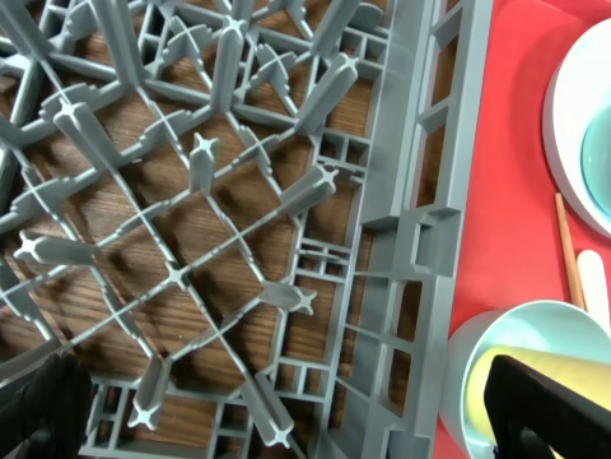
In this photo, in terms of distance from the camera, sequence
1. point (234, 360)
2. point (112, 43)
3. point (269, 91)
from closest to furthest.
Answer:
point (112, 43) → point (234, 360) → point (269, 91)

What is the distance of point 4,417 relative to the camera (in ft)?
0.217

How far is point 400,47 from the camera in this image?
0.255 m

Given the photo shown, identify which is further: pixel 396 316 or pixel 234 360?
pixel 234 360

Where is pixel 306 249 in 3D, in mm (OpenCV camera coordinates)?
(0, 12, 252)

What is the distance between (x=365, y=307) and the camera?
0.250m

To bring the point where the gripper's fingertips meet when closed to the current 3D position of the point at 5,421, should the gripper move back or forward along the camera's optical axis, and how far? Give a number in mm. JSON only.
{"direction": "back", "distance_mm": 29}

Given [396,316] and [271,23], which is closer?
[396,316]

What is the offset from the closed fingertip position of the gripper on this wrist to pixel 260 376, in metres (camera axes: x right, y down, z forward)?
(-0.021, 0.049, 0.136)

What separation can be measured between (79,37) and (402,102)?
18.7cm

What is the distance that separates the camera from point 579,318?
0.264 metres

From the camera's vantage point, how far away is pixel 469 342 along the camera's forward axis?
9.73 inches

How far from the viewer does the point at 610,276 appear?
1.057 feet

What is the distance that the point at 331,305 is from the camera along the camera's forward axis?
258mm

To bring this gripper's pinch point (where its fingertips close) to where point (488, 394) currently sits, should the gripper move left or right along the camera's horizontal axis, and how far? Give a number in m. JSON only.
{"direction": "right", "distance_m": 0.047}

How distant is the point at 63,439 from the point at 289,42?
23.8 centimetres

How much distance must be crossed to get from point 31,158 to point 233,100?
4.68 inches

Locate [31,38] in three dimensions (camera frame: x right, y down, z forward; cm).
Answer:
(-13.9, -9.7, 20.2)

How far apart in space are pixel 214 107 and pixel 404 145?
109mm

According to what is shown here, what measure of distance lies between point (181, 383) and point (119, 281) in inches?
2.69

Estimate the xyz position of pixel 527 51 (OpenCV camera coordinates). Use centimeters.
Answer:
(17.0, -13.6, 32.2)

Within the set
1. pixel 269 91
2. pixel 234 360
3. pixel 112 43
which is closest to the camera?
pixel 112 43

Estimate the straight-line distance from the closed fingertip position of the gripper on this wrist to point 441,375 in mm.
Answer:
100

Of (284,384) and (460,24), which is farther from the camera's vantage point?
(284,384)

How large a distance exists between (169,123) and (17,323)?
0.136 meters

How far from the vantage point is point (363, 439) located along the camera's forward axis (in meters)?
0.213

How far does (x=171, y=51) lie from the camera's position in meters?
0.229
